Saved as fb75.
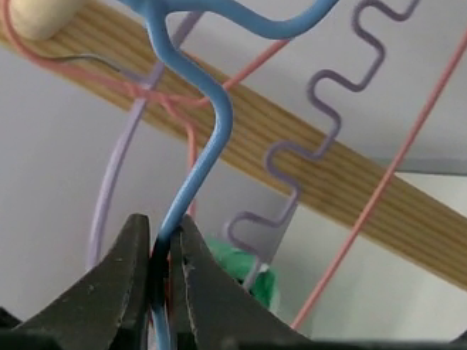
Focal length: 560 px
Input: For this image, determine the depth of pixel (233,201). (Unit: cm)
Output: 106.8 cm
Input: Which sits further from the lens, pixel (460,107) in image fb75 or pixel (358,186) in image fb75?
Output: pixel (460,107) in image fb75
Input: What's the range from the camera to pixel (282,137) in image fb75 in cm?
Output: 34.6 cm
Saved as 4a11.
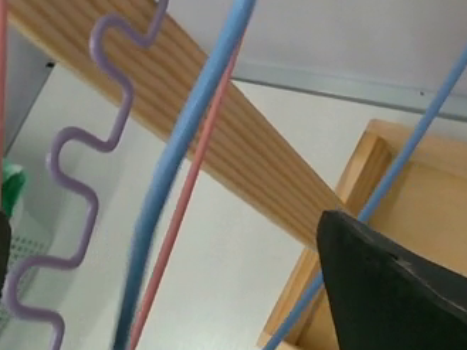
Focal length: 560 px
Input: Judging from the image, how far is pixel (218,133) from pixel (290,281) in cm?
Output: 24.6 cm
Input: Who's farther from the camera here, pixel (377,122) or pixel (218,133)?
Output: pixel (377,122)
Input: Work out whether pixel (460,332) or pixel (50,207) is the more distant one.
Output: pixel (50,207)
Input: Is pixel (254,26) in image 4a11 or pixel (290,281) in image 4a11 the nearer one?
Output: pixel (290,281) in image 4a11
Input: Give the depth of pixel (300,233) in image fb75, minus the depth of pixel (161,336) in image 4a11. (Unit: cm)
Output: 38.4 cm
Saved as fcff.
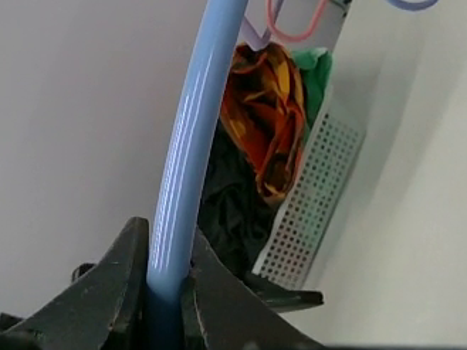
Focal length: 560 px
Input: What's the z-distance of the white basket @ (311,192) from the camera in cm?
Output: 80.6 cm
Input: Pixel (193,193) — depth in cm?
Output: 9.4 cm
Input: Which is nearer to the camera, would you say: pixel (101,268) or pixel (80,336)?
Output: pixel (80,336)
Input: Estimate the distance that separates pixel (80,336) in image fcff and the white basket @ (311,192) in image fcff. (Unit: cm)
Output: 74.7 cm
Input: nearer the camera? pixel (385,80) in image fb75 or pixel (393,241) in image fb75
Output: pixel (393,241) in image fb75
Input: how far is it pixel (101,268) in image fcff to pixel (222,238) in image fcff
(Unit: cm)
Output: 67.6 cm
